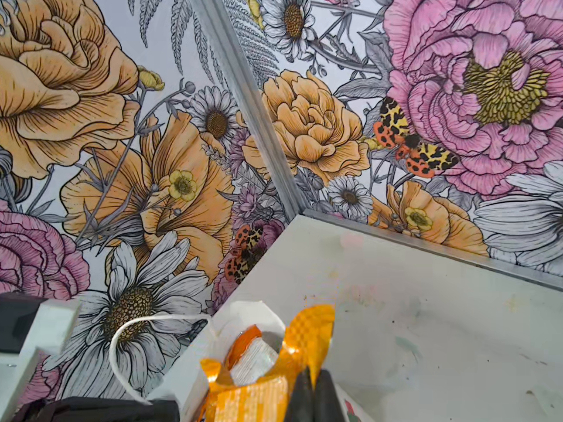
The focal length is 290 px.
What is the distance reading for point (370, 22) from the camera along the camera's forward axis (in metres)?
0.42

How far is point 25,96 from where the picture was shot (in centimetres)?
44.7

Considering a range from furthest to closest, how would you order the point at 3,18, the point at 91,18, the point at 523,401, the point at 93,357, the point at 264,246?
1. the point at 264,246
2. the point at 93,357
3. the point at 91,18
4. the point at 3,18
5. the point at 523,401

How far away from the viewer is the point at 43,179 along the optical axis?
0.47m

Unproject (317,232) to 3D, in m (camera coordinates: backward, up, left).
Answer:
(-0.741, -0.053, -0.095)

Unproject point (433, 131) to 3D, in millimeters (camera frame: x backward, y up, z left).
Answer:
(-451, 120, -247)

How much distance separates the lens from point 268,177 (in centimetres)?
78.5

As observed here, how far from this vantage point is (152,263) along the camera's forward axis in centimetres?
61.0

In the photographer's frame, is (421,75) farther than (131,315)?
No

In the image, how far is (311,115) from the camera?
0.61 metres

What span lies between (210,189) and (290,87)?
0.875 feet

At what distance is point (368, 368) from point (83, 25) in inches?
26.00

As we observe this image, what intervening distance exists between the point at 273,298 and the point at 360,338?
0.21 m

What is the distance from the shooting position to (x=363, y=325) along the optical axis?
52.0 cm

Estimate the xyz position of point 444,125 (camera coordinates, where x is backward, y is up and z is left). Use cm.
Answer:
(-43.4, 12.3, -25.5)

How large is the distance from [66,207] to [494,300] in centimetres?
71.2

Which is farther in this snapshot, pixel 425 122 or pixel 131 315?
pixel 131 315

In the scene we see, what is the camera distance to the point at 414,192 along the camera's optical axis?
0.56m

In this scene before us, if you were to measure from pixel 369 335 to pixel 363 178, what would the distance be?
0.30m

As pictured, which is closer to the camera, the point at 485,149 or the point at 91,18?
the point at 485,149

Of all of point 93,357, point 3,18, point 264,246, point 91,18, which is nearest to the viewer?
point 3,18

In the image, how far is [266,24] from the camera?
54.8 cm

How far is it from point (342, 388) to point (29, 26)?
660mm
